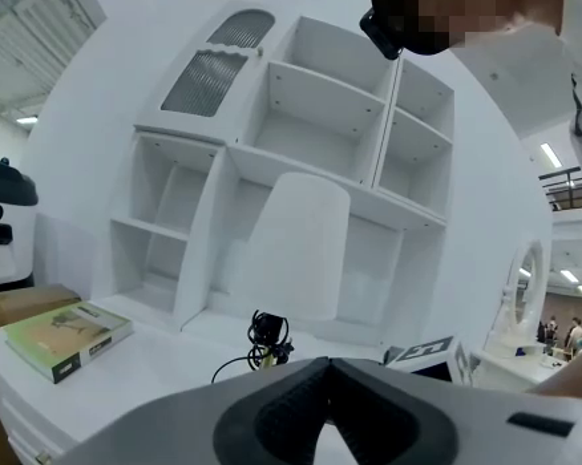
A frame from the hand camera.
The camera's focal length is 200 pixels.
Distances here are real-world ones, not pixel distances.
Operator: Based on this photo, what's the distance between pixel (339, 122) and pixel (428, 98)?
Robot: 478 mm
Operator: Quick one: depth of pixel (335, 160)?
Robot: 800 mm
Operator: What's the distance from my viewpoint to pixel (316, 233)?
Robot: 233 mm
Operator: I need to know: is pixel (285, 274) nearer the camera than pixel (375, 234) is?
Robot: Yes
Operator: Tell me the distance between pixel (335, 160) and pixel (375, 234).
Robot: 350 mm
Operator: what's the real distance pixel (285, 274) to pixel (484, 137)
Robot: 1618 mm
Operator: Tell me which of pixel (339, 122) and pixel (484, 137) is more distant from the lens.
Robot: Pixel (484, 137)
